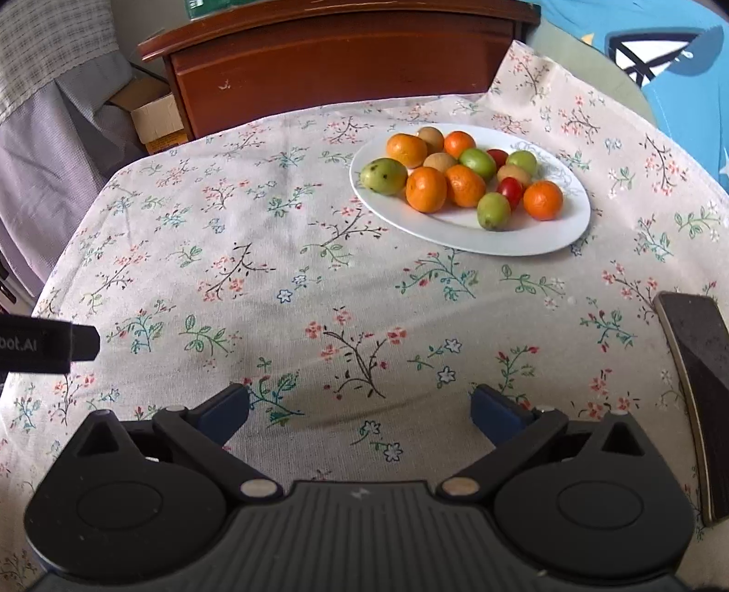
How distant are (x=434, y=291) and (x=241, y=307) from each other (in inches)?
4.64

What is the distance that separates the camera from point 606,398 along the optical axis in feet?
0.470

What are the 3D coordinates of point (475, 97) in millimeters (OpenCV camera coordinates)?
(151, -269, 389)

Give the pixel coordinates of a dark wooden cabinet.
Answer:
(336, 67)

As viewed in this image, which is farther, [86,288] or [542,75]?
[542,75]

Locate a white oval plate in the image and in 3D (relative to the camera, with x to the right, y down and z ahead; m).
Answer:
[539, 237], at (0.121, -0.041, 0.214)

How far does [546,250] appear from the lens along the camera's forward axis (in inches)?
7.92

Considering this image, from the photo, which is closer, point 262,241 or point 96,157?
point 262,241

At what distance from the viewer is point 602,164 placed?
26.7 cm

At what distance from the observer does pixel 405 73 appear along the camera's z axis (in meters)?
0.366

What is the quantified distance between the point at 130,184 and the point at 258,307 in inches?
12.28

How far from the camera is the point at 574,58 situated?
0.838 feet

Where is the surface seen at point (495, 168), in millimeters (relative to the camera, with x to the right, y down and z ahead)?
(108, -106, 254)

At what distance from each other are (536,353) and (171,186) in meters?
0.378

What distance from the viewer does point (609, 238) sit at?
0.219m

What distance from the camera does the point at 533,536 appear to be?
39 mm

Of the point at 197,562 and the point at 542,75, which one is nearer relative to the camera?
the point at 197,562

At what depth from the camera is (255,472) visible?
6.0cm

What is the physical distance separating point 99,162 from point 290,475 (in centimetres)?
60.9
